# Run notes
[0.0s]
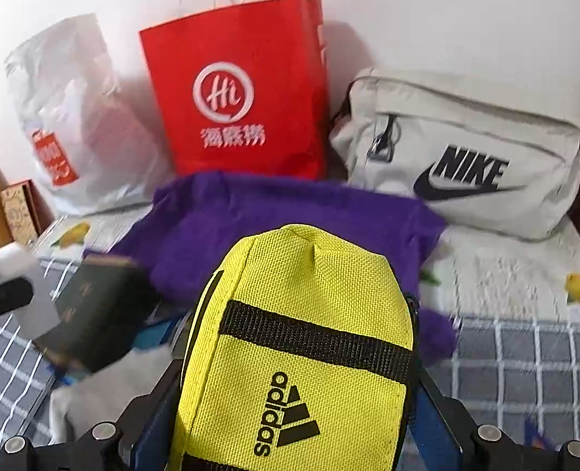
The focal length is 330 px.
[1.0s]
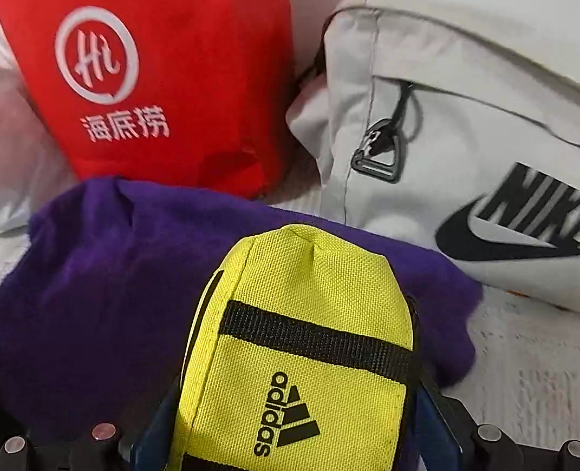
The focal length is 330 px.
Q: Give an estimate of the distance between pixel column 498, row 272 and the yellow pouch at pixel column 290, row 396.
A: about 17.9 cm
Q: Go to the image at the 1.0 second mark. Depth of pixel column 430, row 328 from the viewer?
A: about 16.7 cm
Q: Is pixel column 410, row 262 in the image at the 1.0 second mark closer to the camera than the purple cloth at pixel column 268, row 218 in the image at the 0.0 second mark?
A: yes
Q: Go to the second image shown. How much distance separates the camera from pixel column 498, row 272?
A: about 19.3 cm
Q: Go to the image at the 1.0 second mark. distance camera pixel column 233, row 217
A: about 24.3 cm
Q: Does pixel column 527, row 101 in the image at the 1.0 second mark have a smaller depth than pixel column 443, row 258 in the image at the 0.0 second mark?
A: yes
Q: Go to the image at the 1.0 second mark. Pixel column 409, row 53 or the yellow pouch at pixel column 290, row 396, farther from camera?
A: pixel column 409, row 53
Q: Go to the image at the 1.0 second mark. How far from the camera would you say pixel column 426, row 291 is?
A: about 18.4 cm
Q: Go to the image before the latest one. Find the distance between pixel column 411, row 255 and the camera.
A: about 31.2 cm
